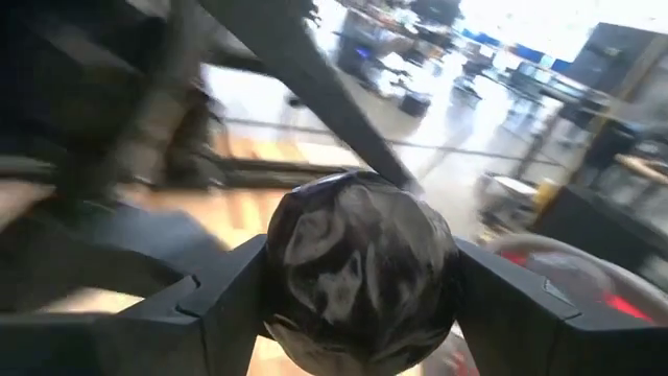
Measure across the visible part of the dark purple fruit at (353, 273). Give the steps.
Real span ~ 5.0 cm
Edges: (265, 273), (453, 273)
Span in the image = 453 - 265 = 188 px
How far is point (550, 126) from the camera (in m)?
2.923
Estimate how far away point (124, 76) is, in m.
0.101
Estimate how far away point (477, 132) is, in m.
4.616
